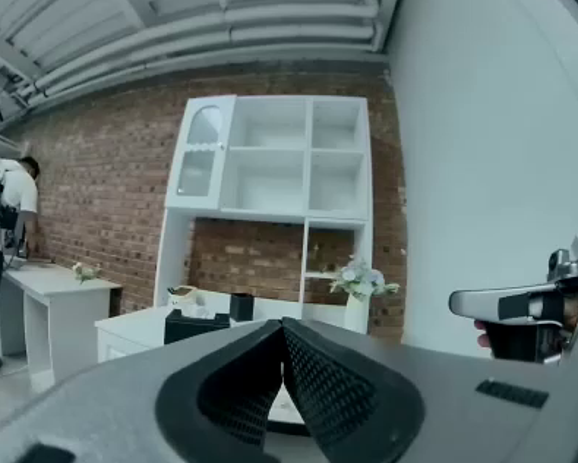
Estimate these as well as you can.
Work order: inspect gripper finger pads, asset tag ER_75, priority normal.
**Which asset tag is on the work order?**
The asset tag is ER_75.

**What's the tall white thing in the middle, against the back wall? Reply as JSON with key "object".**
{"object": "cabinet with open shelves"}

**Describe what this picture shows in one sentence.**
A wide-angle view past black gripper fingers shows a white shelving unit with flowers and small dark items on its counter, a brick wall behind it, and a person at a white desk on the left.

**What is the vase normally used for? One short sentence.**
It's used for holding flowers.

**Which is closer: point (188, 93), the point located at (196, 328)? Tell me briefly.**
Going with the point located at (196, 328).

